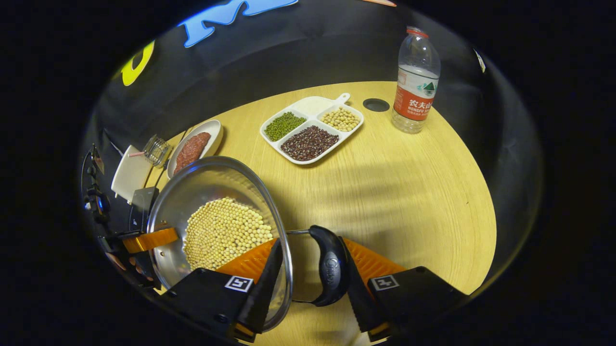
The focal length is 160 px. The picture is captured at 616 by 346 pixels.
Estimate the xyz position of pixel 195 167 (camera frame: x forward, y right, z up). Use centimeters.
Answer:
(18.4, -16.8, 1.5)

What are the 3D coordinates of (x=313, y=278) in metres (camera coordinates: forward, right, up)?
(0.140, 0.005, -0.130)

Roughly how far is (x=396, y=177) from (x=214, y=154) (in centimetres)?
36.2

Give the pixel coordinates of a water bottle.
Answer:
[416,81]

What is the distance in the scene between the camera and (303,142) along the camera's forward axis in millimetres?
235

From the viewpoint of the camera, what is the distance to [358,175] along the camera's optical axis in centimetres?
19.6

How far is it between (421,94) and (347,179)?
6.88 inches

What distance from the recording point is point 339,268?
8.9 centimetres

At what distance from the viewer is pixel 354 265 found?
0.292 ft

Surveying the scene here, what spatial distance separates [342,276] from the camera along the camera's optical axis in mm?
85

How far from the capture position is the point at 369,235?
0.15 metres

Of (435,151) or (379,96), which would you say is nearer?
(435,151)

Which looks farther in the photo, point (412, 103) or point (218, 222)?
point (218, 222)

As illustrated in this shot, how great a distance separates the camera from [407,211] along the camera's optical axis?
15.4cm

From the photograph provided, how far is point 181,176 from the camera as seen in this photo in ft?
0.61

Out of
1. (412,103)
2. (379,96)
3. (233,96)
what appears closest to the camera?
(412,103)

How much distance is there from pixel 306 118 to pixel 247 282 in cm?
28.3

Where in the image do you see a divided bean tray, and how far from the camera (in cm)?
[310,129], 24.9 cm

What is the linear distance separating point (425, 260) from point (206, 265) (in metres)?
0.30
